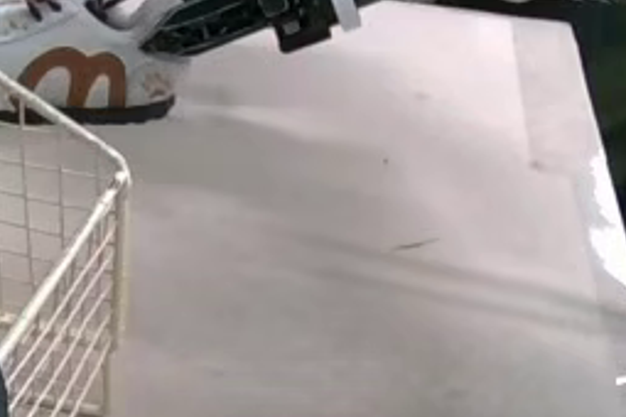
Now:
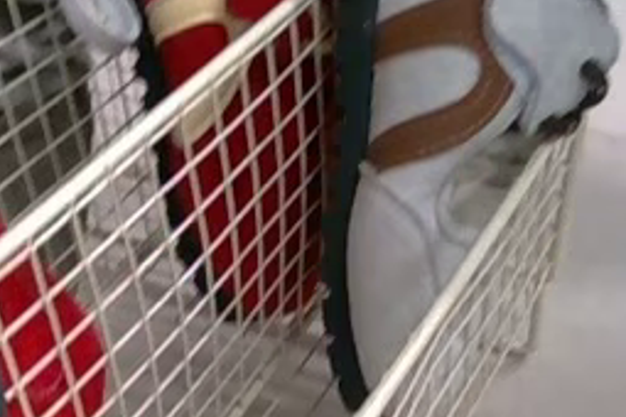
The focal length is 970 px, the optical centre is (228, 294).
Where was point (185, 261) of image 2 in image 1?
out of view
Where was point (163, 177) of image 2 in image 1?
out of view
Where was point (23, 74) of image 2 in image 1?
out of view
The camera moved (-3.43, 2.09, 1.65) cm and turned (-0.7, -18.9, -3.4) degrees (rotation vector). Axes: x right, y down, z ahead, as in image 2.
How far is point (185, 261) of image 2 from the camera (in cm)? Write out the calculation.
In image 1: out of view, so can't triangulate
Estimated depth ~ 30.5 cm
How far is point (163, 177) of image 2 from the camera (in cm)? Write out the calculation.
In image 1: out of view, so can't triangulate
Estimated depth ~ 27.7 cm
